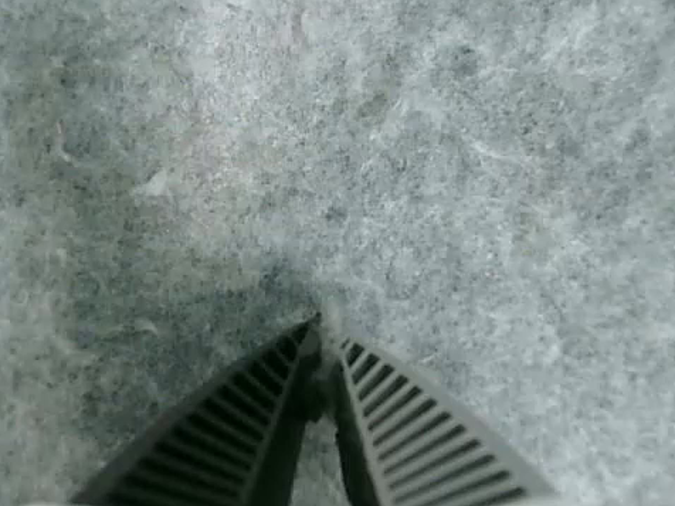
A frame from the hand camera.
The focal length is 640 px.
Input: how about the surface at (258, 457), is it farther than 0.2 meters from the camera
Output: no
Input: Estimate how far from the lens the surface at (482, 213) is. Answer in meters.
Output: 0.125 meters.
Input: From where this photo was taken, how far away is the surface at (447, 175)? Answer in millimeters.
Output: Approximately 127 millimeters.
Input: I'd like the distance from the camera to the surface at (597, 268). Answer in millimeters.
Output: Somewhere near 121 millimeters.
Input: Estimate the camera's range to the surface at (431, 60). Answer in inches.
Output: The surface at (431, 60) sits about 5.1 inches away.
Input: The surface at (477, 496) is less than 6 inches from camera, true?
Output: yes
